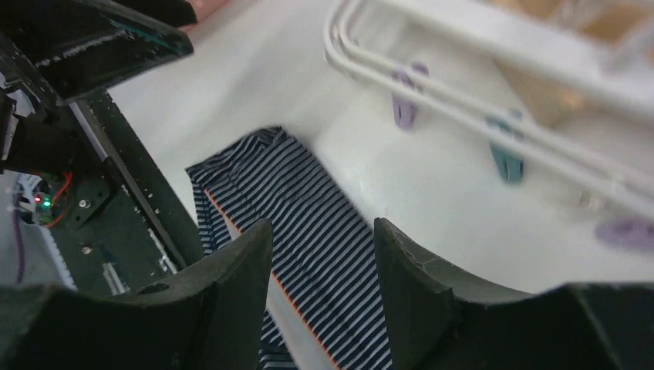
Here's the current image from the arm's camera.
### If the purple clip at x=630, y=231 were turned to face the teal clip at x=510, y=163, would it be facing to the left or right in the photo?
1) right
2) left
2

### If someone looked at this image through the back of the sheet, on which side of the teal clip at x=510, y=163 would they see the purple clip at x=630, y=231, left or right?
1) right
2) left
2

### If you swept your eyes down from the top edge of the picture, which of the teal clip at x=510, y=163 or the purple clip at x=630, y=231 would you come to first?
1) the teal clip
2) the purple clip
1

